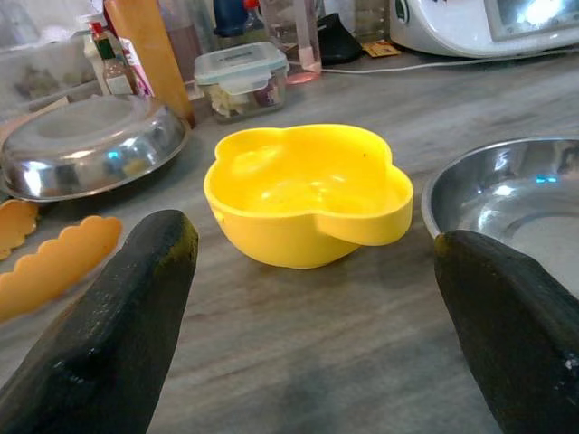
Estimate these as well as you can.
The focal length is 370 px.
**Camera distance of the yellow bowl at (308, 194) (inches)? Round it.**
approx. 10in

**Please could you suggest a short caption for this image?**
Gripper facing a yellow bowl

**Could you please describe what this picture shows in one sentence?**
A yellow bowl with a wavy rim sits on a grey wood-patterned surface between two dark gripper fingers, with metal bowls, an orange scalloped object, bottles and containers around it.

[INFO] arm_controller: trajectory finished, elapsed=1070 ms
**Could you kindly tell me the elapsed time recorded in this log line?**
The elapsed time recorded is 1070 ms.

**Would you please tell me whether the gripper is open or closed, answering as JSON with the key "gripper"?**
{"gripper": "open"}

